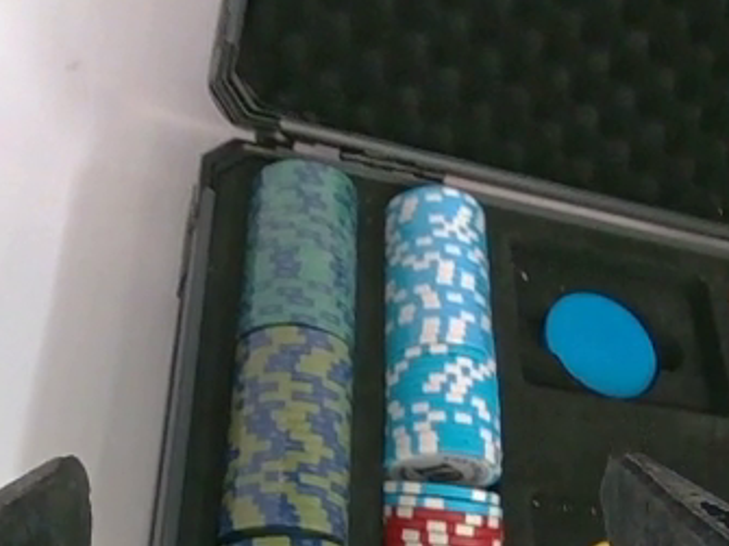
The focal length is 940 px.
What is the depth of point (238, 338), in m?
0.305
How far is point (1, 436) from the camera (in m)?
0.318
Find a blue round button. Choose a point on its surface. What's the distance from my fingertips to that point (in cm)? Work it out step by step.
Where the fingertips would meet: at (348, 478), depth ≈ 14.9 cm
Blue round button: at (599, 342), depth ≈ 37.7 cm
Forward = object depth - fingertip depth = 37.7 - 14.9 = 22.8 cm
Right of the fingertips ≈ 9.9 cm
Down from the fingertips ≈ -2.7 cm
Total distance = √(forward² + right² + down²) = √(22.8² + 9.9² + (-2.7)²) = 25.0 cm
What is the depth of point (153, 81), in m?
0.412
